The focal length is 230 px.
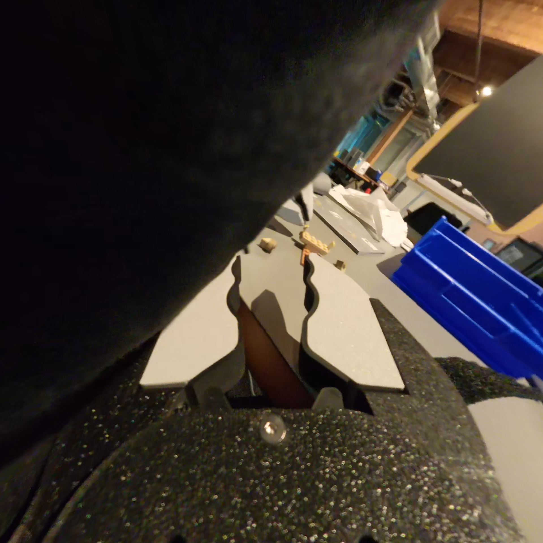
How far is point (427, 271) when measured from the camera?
0.996ft

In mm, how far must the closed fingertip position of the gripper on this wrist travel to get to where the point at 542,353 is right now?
329

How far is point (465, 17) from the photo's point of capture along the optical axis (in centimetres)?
327.1

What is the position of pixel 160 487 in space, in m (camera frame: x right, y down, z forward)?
(-0.020, 0.039, 0.041)

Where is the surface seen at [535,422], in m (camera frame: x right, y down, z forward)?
(0.269, 0.154, 0.232)

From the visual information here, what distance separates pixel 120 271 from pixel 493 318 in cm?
37.2

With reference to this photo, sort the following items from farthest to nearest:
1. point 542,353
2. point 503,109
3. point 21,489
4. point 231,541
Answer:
point 503,109, point 542,353, point 21,489, point 231,541

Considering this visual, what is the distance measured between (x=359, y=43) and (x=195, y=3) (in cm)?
2.8

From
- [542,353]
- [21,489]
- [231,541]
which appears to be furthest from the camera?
[542,353]

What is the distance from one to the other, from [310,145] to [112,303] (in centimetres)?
5.6

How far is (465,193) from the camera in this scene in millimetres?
590

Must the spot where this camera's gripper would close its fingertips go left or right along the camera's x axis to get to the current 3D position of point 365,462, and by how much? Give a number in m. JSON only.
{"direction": "right", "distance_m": 0.019}

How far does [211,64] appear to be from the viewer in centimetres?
3.8

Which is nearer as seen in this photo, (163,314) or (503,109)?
(163,314)

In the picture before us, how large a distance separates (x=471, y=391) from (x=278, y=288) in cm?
11.7

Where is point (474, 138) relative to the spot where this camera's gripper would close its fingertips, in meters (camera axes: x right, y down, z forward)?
(0.536, -0.343, 0.458)

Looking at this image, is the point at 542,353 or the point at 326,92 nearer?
the point at 326,92

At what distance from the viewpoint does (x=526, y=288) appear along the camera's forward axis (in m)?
0.450

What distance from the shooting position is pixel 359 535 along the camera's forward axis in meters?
0.037

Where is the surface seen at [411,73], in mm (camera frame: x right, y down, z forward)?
(2598, -3670, 4233)

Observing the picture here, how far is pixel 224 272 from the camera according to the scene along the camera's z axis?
0.108 meters

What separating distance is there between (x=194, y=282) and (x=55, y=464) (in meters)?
0.046

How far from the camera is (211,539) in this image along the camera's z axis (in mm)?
36

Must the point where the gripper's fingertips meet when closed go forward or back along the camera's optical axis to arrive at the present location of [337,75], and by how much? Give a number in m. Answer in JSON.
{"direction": "back", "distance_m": 0.101}

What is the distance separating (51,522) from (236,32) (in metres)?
0.090

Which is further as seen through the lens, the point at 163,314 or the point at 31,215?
the point at 163,314

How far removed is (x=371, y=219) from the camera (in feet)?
1.770
